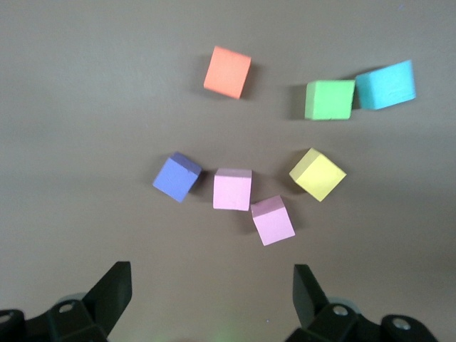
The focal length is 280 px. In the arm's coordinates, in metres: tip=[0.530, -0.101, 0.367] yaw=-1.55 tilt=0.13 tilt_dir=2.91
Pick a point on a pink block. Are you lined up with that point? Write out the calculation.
Pink block: at (231, 182)
Where the gripper would land: (231, 164)
Gap right in the image ~ 0.003 m
Gap up in the image ~ -0.020 m
Image right, in the arm's axes = (cos(yaw), sin(yaw)) = (cos(-1.55), sin(-1.55)) = (0.021, -1.000)
Image up, in the arm's axes = (-sin(yaw), cos(yaw)) = (1.000, 0.021)
Move = gap right * image right + gap up * image up = 0.003 * (0.021, -1.000) + (-0.020) * (1.000, 0.021) = (-0.020, -0.003) m
Target = tip + move = (0.530, -0.101) + (-0.020, -0.003) = (0.510, -0.104) m
Length of the move = sqrt((-0.020)**2 + (-0.003)**2) = 0.02022 m
Lined up (within 0.02 m)? 0.02022 >= 0.02, so no
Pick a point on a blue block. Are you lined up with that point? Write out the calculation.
Blue block: at (385, 87)
Where the gripper would land: (231, 164)
Gap right in the image ~ 0.248 m
Gap up in the image ~ 0.132 m
Image right, in the arm's axes = (cos(yaw), sin(yaw)) = (cos(-1.55), sin(-1.55)) = (0.021, -1.000)
Image up, in the arm's axes = (-sin(yaw), cos(yaw)) = (1.000, 0.021)
Move = gap right * image right + gap up * image up = 0.248 * (0.021, -1.000) + 0.132 * (1.000, 0.021) = (0.137, -0.245) m
Target = tip + move = (0.530, -0.101) + (0.137, -0.245) = (0.667, -0.346) m
Length of the move = sqrt(0.137**2 + (-0.245)**2) = 0.281 m
Lined up (within 0.02 m)? 0.281 >= 0.02, so no
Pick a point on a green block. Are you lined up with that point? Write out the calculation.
Green block: at (328, 97)
Where the gripper would land: (231, 164)
Gap right in the image ~ 0.158 m
Gap up in the image ~ 0.117 m
Image right, in the arm's axes = (cos(yaw), sin(yaw)) = (cos(-1.55), sin(-1.55)) = (0.021, -1.000)
Image up, in the arm's axes = (-sin(yaw), cos(yaw)) = (1.000, 0.021)
Move = gap right * image right + gap up * image up = 0.158 * (0.021, -1.000) + 0.117 * (1.000, 0.021) = (0.120, -0.156) m
Target = tip + move = (0.530, -0.101) + (0.120, -0.156) = (0.650, -0.257) m
Length of the move = sqrt(0.120**2 + (-0.156)**2) = 0.197 m
Lined up (within 0.02 m)? 0.197 >= 0.02, so no
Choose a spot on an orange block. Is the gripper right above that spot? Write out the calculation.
Orange block: at (229, 67)
Where the gripper would land: (231, 164)
Gap right in the image ~ 0.001 m
Gap up in the image ~ 0.166 m
Image right, in the arm's axes = (cos(yaw), sin(yaw)) = (cos(-1.55), sin(-1.55)) = (0.021, -1.000)
Image up, in the arm's axes = (-sin(yaw), cos(yaw)) = (1.000, 0.021)
Move = gap right * image right + gap up * image up = 0.001 * (0.021, -1.000) + 0.166 * (1.000, 0.021) = (0.166, 0.002) m
Target = tip + move = (0.530, -0.101) + (0.166, 0.002) = (0.696, -0.099) m
Length of the move = sqrt(0.166**2 + 0.002**2) = 0.166 m
Lined up (within 0.02 m)? 0.166 >= 0.02, so no
